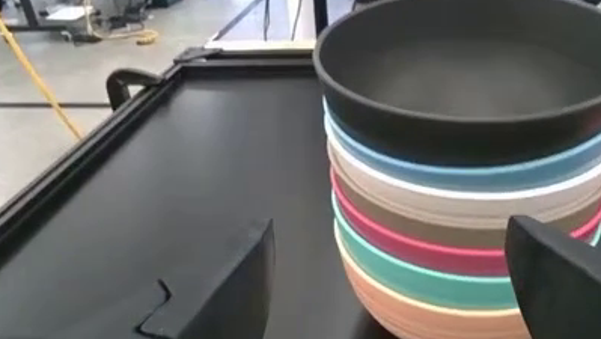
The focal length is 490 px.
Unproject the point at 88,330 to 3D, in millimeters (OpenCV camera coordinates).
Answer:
(-26, 20, 64)

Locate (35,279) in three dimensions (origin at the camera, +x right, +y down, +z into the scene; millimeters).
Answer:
(-203, 84, 397)

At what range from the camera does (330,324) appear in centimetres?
32.4

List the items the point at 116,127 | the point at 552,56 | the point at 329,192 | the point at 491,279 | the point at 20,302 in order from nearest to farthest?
the point at 491,279
the point at 552,56
the point at 20,302
the point at 329,192
the point at 116,127

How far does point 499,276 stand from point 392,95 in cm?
12.4

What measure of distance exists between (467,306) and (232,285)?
16.8 cm

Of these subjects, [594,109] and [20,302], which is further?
[20,302]

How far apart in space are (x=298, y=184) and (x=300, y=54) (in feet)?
1.10

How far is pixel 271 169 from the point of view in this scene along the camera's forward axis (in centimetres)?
49.6

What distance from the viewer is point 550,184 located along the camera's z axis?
179 mm

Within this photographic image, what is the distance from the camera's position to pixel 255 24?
3.77 metres

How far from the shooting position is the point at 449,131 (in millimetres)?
173

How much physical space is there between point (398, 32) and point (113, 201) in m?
0.32

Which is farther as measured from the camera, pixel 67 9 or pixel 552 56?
pixel 67 9

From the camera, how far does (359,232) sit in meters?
0.24

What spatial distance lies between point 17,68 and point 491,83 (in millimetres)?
3736

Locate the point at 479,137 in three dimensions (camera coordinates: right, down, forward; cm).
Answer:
(6.5, -1.1, 17.1)

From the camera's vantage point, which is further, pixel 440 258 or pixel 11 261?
pixel 11 261

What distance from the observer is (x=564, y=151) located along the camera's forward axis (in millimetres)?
172

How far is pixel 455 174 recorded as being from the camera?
183 mm

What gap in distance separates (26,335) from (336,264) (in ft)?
0.71

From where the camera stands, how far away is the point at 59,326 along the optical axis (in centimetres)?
35.3

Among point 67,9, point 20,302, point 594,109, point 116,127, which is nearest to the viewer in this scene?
point 594,109
